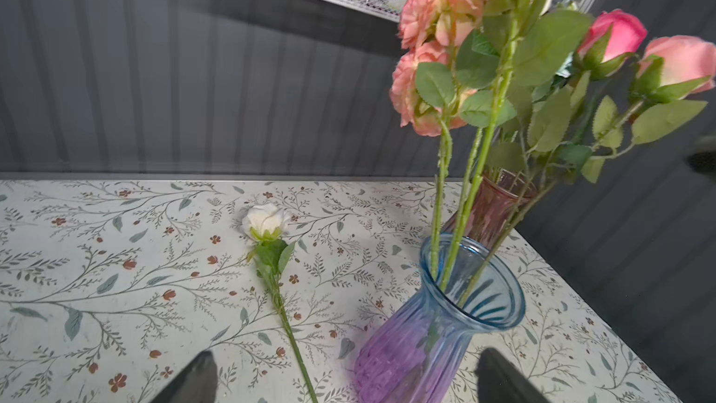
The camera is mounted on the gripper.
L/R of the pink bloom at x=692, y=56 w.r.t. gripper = right
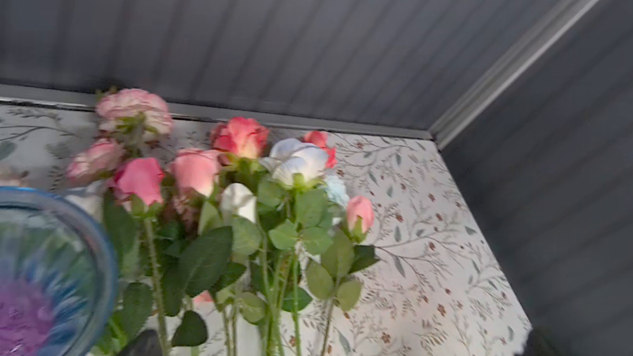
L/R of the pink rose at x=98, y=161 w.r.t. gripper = left
